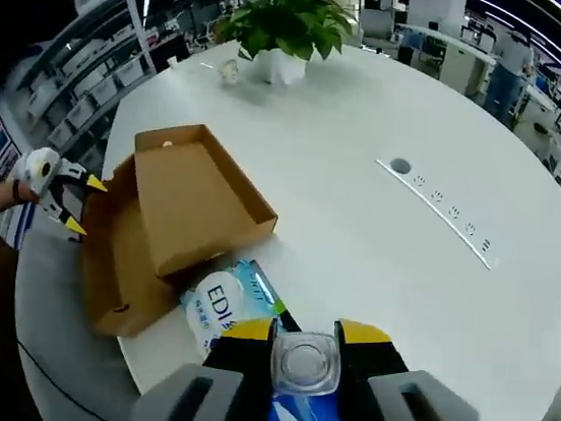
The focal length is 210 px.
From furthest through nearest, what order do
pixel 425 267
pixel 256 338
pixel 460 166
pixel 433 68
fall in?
1. pixel 433 68
2. pixel 460 166
3. pixel 425 267
4. pixel 256 338

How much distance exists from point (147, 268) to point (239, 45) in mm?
1373

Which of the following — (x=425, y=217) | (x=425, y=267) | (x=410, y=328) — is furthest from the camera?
(x=425, y=217)

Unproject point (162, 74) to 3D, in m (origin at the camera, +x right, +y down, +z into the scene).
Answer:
(-0.792, -0.874, 1.028)

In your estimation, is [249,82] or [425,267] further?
[249,82]

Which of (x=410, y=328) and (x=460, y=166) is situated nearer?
(x=410, y=328)

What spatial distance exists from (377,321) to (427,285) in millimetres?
88

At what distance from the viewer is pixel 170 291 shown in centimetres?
22.8

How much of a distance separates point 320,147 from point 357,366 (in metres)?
0.376

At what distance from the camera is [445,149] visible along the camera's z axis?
35.2cm

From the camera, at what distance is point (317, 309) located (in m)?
0.239

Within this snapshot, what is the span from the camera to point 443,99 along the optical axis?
47.8 centimetres

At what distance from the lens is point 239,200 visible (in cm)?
32.7

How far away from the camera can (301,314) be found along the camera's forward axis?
9.41 inches

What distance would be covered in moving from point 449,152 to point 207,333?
1.752 feet

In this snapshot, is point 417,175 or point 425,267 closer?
point 425,267

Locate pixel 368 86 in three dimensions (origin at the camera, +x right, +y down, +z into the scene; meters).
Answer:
(0.248, -0.371, 0.520)

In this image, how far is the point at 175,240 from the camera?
23.8 cm

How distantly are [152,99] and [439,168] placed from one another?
107.9 centimetres

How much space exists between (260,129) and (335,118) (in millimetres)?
169

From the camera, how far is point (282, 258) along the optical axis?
0.928 ft

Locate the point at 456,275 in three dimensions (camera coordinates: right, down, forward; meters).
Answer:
(0.252, 0.092, 0.222)

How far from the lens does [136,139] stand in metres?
0.335
